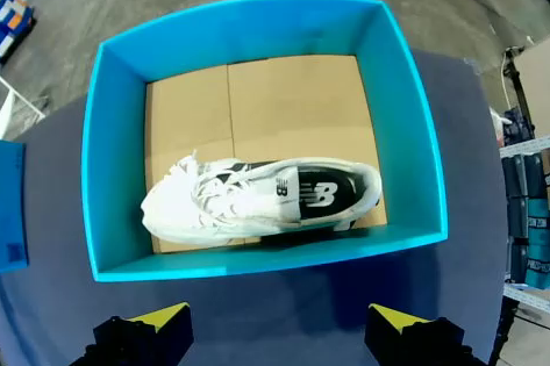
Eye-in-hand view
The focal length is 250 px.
How wide is the white sneaker, for grasping purposes?
(A) 4.4 centimetres
(B) 13.2 centimetres
(C) 7.6 centimetres
(C)
At what distance from the camera does the white sneaker appear?
(A) 39.7 centimetres
(B) 23.7 centimetres
(B)
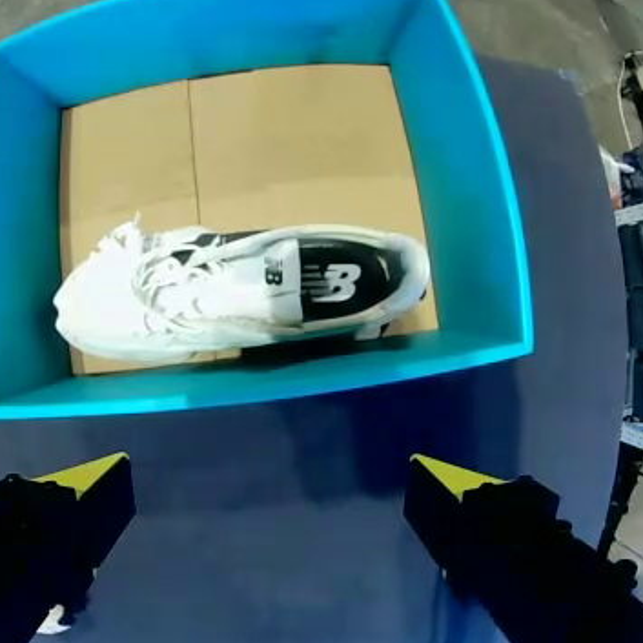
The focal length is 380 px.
How wide is the boxed shoe, for grasping purposes?
(A) 12.2 centimetres
(B) 7.6 centimetres
(B)
At what distance from the camera does the boxed shoe appear?
(A) 23.8 centimetres
(B) 45.2 centimetres
(A)
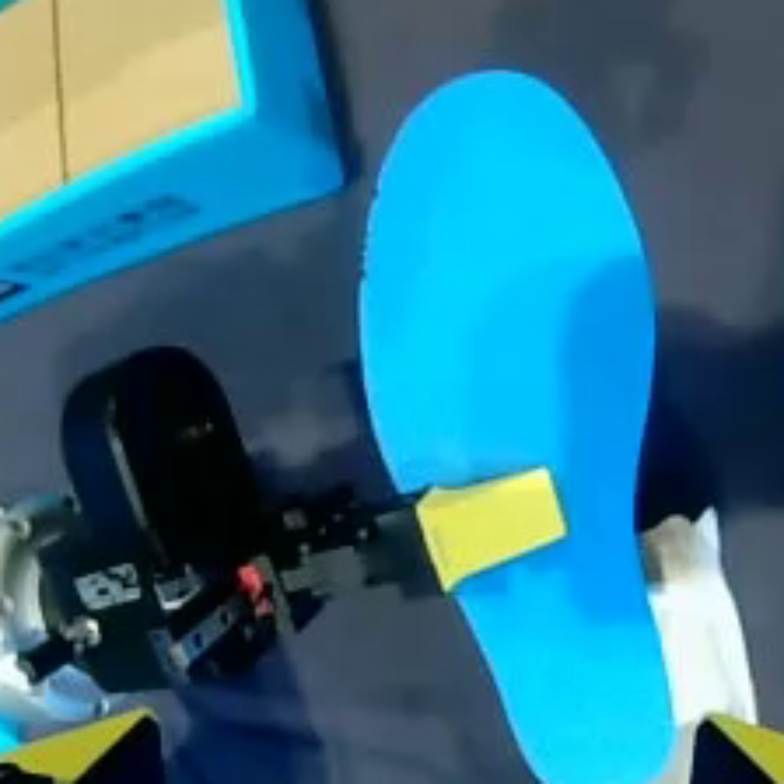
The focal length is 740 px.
How wide is the insole, for grasping purposes?
(A) 8.0 centimetres
(B) 3.0 centimetres
(C) 4.9 centimetres
(A)
At what distance from the camera does the shoe appear?
(A) 54.0 centimetres
(B) 37.2 centimetres
(B)
